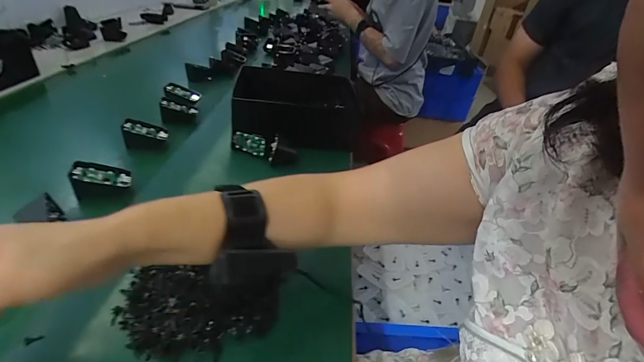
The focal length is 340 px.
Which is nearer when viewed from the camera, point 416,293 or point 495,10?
point 416,293

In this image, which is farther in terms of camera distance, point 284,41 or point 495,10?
point 495,10

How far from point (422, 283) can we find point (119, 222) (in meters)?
0.63

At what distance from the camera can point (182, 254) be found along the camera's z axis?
26.7 cm

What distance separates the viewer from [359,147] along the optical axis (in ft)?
3.92

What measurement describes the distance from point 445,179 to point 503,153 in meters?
0.05

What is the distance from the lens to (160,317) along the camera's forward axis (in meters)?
0.33

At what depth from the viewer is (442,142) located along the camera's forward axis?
11.73 inches

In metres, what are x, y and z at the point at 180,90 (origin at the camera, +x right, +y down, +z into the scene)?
(-0.285, -0.183, 0.690)

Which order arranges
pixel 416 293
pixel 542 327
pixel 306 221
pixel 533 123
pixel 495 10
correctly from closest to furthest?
pixel 542 327 → pixel 533 123 → pixel 306 221 → pixel 416 293 → pixel 495 10

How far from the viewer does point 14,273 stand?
20.1 centimetres

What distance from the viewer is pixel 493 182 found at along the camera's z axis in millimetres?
250

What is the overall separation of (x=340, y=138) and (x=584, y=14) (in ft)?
2.19

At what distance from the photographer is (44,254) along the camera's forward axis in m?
0.21

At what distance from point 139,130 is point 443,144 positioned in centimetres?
47.8

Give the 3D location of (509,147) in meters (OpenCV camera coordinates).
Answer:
(0.130, -0.023, 0.237)

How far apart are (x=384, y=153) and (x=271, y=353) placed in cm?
107.3

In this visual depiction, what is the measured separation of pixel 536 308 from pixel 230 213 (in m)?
0.23

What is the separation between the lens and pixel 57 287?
0.701 ft

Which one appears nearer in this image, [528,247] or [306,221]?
[528,247]

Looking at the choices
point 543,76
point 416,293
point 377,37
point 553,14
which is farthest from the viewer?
point 377,37

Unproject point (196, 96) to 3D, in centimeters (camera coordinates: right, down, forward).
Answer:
(-25.8, -17.5, 70.3)

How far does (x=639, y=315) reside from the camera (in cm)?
8.5
